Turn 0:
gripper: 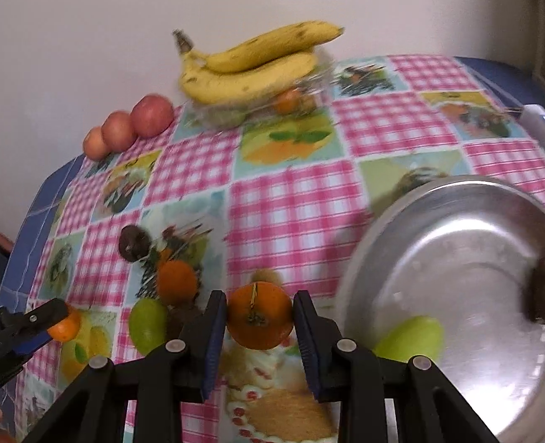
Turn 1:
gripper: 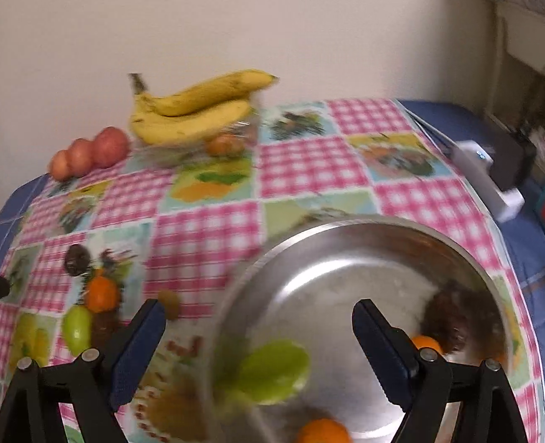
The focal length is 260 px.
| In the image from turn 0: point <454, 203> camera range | 163 millimeters |
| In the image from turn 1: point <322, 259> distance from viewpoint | 211 millimeters |
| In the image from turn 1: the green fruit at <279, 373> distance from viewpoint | 138 millimeters |
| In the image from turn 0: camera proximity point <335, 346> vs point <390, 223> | point <335, 346> |
